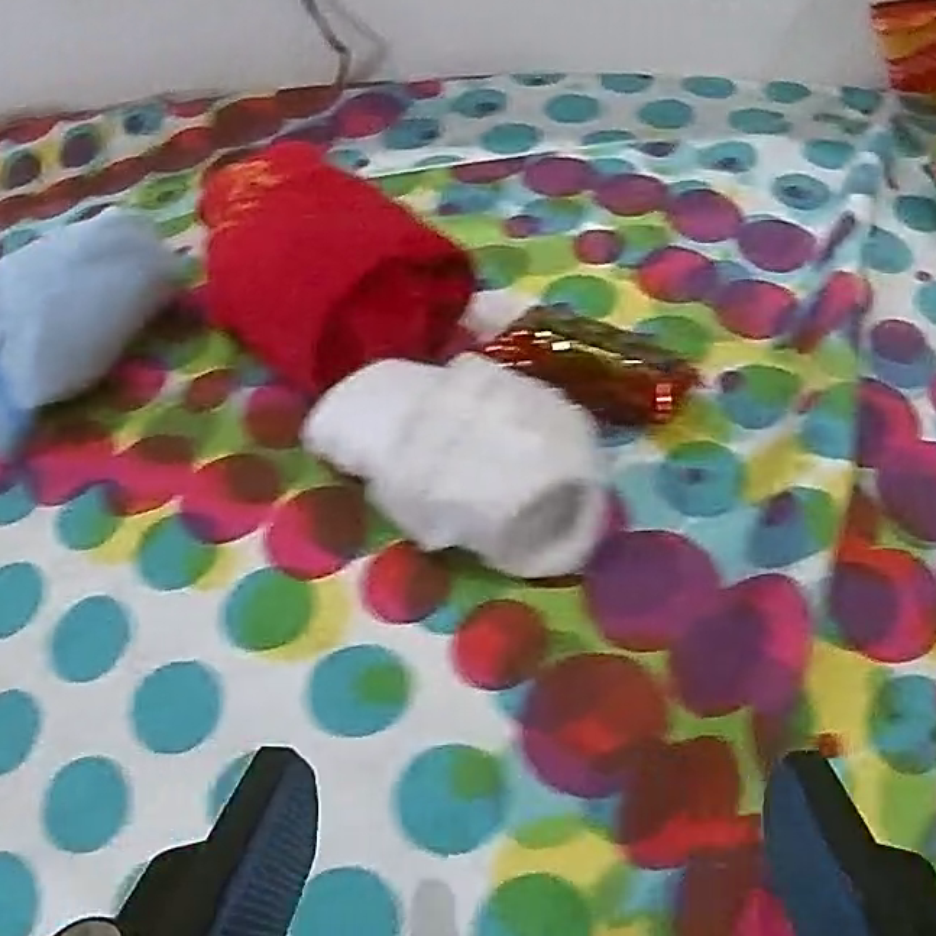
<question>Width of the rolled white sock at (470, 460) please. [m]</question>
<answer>0.044 m wide.</answer>
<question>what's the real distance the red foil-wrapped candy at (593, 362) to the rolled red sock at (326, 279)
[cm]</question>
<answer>6.9 cm or so.</answer>
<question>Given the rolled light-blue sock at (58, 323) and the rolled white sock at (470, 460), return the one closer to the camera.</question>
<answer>The rolled white sock is closer to the camera.</answer>
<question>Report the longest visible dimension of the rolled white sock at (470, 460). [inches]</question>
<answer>2.7 in or so.</answer>
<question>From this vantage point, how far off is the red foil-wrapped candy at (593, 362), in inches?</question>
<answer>I'd say 8.7 in.</answer>
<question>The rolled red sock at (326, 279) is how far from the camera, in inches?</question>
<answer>I'd say 8.0 in.</answer>
